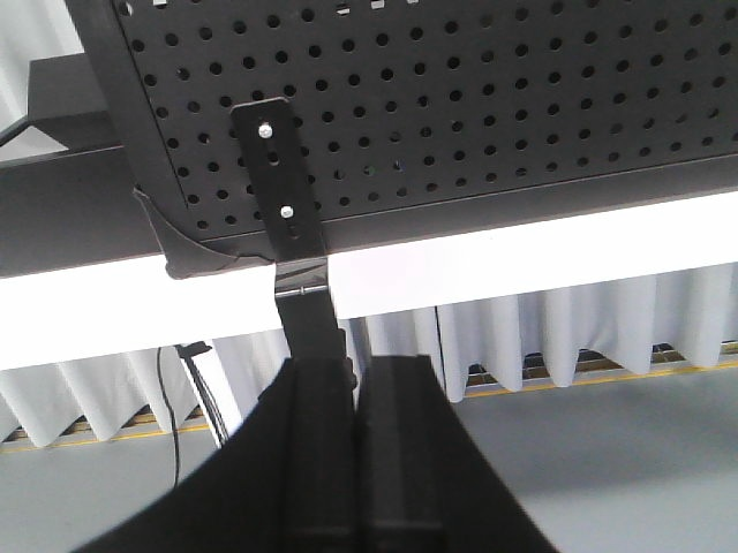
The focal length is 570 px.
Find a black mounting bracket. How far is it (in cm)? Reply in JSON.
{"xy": [262, 123], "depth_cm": 28.8}
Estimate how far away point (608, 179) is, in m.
0.32
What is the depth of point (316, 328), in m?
0.32
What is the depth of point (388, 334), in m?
1.23
